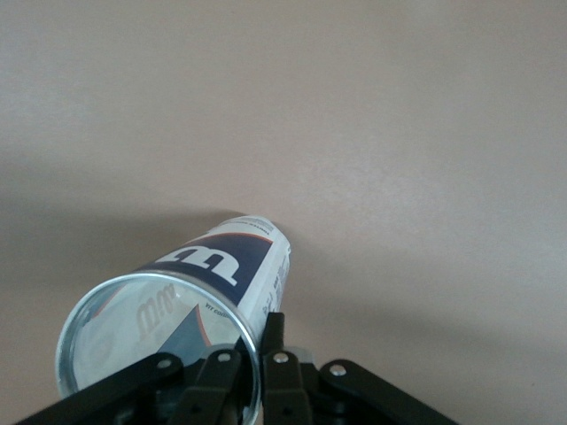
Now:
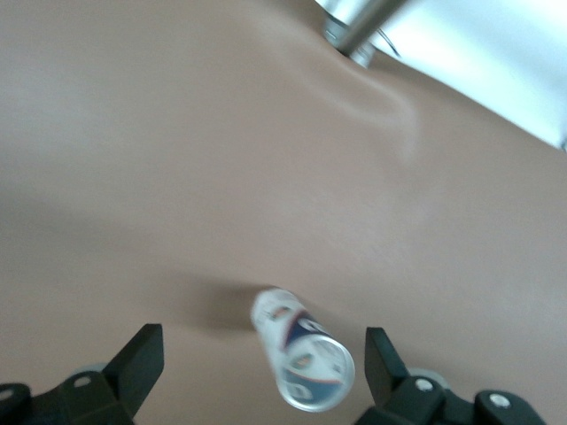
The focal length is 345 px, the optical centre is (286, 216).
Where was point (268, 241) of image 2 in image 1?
[200, 156]
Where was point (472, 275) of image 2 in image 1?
[527, 195]
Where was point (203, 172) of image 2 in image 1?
[69, 41]
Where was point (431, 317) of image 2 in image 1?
[469, 261]
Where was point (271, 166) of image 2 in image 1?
[190, 29]
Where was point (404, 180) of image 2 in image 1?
[415, 46]
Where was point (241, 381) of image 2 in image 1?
hidden
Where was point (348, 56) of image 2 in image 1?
out of view
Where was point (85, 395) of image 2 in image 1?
on the gripper
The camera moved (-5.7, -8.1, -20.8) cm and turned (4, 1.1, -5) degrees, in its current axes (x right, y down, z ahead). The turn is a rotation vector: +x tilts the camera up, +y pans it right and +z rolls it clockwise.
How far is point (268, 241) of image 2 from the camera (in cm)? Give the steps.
Match in image 1: (200, 156)
Lens distortion: small
With the camera's turn undone = (200, 156) rotated by (-4, -1.1, 5) degrees = (198, 173)
Parallax in x = 198 - 268 = -70 px
Pixels from centre = 198 - 286 = -88 px
Depth = (focal length · move right - pixels from centre · move ahead) / parallax = (345 · (-5.7) - (-88) · (-20.8)) / (-70) = (-1966.5 - 1830.4) / (-70) = -3796.9 / (-70) = 54.2 cm
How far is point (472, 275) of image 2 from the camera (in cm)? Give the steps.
Match in image 1: (527, 195)
Lens distortion: small
With the camera's turn undone = (527, 195) rotated by (-4, -1.1, 5) degrees = (517, 240)
Parallax in x = 517 - 472 = 45 px
Pixels from centre = 517 - 286 = 231 px
Depth = (focal length · move right - pixels from centre · move ahead) / parallax = (345 · (-5.7) - 231 · (-20.8)) / 45 = (-1966.5 - (-4804.8)) / 45 = 2838.3 / 45 = 63.1 cm
